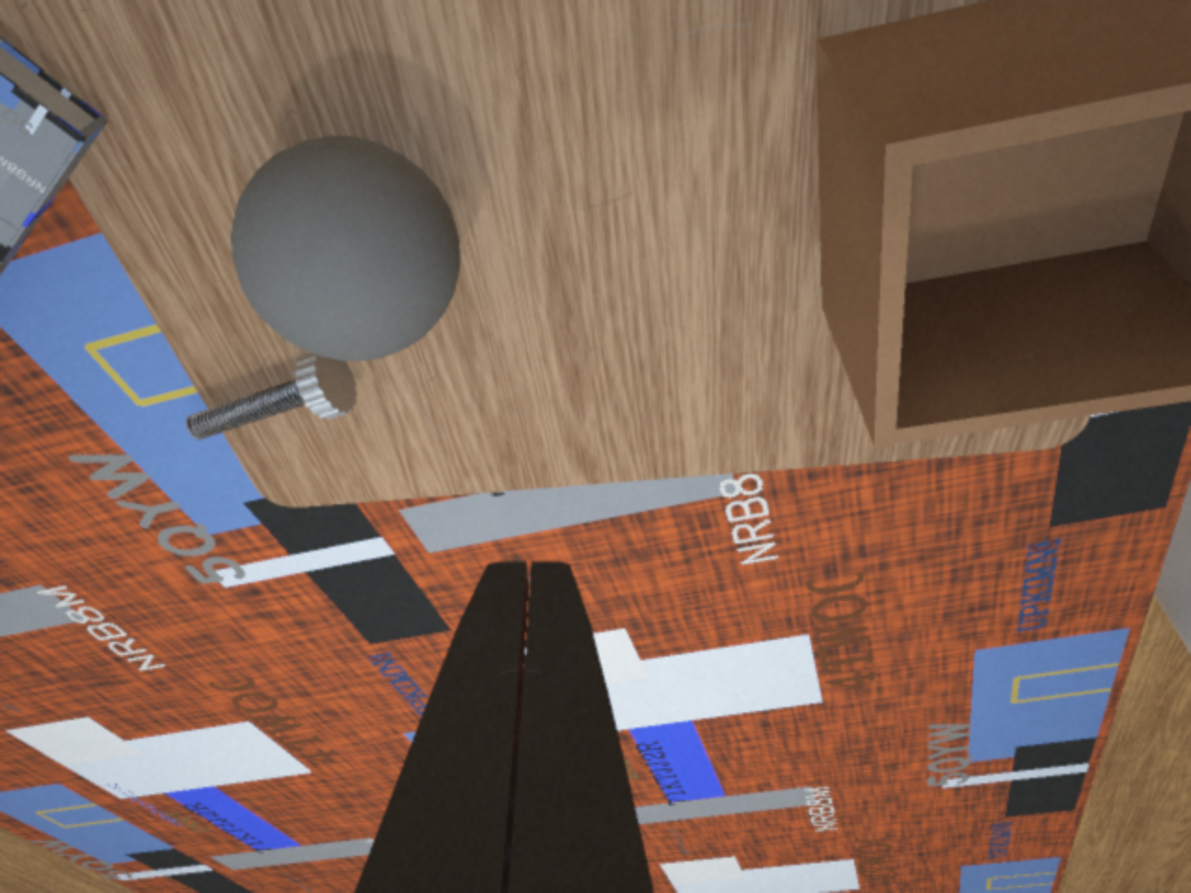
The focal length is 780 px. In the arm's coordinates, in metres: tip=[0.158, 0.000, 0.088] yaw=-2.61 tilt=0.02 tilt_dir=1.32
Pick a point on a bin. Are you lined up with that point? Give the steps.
Bin: pixel (1013, 231)
Spot straight below the gripper: (556, 250)
Offset right in the image ≈ 0.142 m
Offset up in the image ≈ 0.011 m
Image right, in the arm's axes = (cos(yaw), sin(yaw)) = (cos(-2.61), sin(-2.61)) = (-0.862, -0.507)
Image up, in the arm's axes = (-sin(yaw), cos(yaw)) = (0.507, -0.862)
Move = offset right · image right + offset up · image up = 0.142 · (-0.862, -0.507) + 0.011 · (0.507, -0.862) = (-0.117, -0.081) m
Target = tip + move = (0.158, 0.000) + (-0.117, -0.081) = (0.041, -0.081) m
Length of the move = √((-0.117)² + (-0.081)²) = 0.142 m
Lined up (within 0.02 m)? 0.142 ≥ 0.02, so no
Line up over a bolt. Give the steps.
Bolt: pixel (309, 387)
Spot straight below the gripper: (556, 250)
Offset right in the image ≈ -0.082 m
Offset up in the image ≈ -0.041 m
Image right, in the arm's axes = (cos(yaw), sin(yaw)) = (cos(-2.61), sin(-2.61)) = (-0.862, -0.507)
Image up, in the arm's axes = (-sin(yaw), cos(yaw)) = (0.507, -0.862)
Move = offset right · image right + offset up · image up = -0.082 · (-0.862, -0.507) + (-0.041) · (0.507, -0.862) = (0.050, 0.077) m
Target = tip + move = (0.158, 0.000) + (0.050, 0.077) = (0.208, 0.077) m
Length of the move = √(0.050² + 0.077²) = 0.092 m
Lined up to begin with (within 0.02 m)? 0.092 ≥ 0.02, so no
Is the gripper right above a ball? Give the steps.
Ball: pixel (345, 248)
Spot straight below the gripper: (556, 250)
Offset right in the image ≈ -0.048 m
Offset up in the image ≈ 0.031 m
Image right, in the arm's axes = (cos(yaw), sin(yaw)) = (cos(-2.61), sin(-2.61)) = (-0.862, -0.507)
Image up, in the arm's axes = (-sin(yaw), cos(yaw)) = (0.507, -0.862)
Move = offset right · image right + offset up · image up = -0.048 · (-0.862, -0.507) + 0.031 · (0.507, -0.862) = (0.057, -0.002) m
Target = tip + move = (0.158, 0.000) + (0.057, -0.002) = (0.215, -0.002) m
Length of the move = √(0.057² + (-0.002)²) = 0.057 m
Lined up (within 0.02 m)? 0.057 ≥ 0.02, so no
